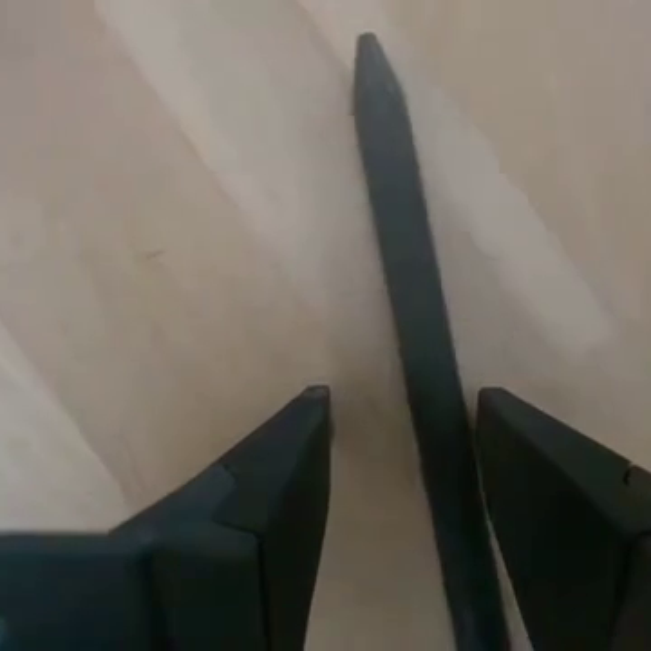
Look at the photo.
(1) For the TCP to reach the thin black pen @ (413, 326), what translation is needed in the TCP frame? (Unit: m)
Solution: Right 0.000 m, then up 0.018 m, then forward 0.002 m
